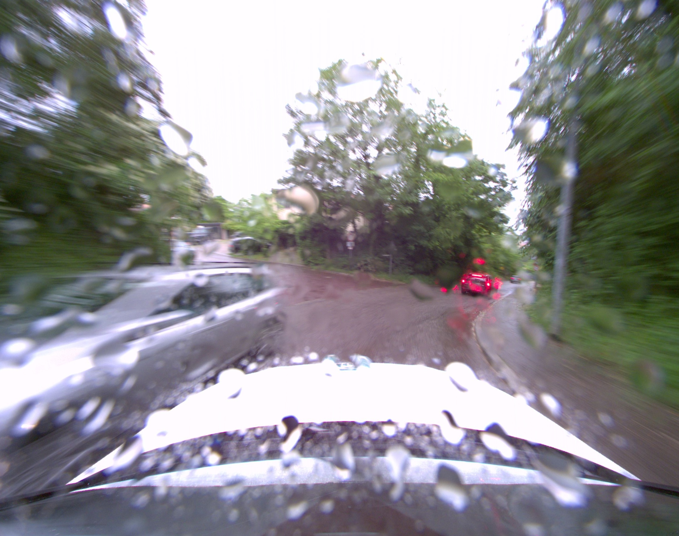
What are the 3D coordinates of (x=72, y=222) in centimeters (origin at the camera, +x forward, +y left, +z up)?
(788, 843, 136)

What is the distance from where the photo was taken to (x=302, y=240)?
19815mm

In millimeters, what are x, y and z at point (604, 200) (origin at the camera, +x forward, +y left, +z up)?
(5324, -5459, 1374)

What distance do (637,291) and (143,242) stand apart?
543 inches

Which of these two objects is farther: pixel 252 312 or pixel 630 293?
pixel 630 293

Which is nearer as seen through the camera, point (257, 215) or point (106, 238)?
point (106, 238)

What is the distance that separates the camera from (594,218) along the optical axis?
548 centimetres

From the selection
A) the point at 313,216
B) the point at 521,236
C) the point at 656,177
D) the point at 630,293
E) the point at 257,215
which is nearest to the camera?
the point at 656,177

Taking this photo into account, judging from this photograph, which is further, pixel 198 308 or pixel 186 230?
pixel 186 230

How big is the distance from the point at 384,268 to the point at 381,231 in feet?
9.23

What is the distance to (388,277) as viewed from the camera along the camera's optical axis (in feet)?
60.9

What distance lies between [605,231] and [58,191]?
42.5 ft

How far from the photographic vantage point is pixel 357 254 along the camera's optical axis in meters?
19.4

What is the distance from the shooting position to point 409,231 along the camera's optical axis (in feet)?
61.8

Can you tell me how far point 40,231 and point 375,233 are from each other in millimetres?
15670

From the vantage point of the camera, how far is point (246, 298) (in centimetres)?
344

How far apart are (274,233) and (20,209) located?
66.9 ft

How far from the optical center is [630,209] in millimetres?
4251

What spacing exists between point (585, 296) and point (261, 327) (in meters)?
7.30

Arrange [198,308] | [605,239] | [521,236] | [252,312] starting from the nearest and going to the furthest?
[198,308] < [252,312] < [605,239] < [521,236]

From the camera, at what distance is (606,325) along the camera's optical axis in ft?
15.0

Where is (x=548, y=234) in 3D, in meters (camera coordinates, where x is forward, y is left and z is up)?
(8.19, -6.58, 1.02)

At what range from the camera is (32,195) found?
22.3 feet
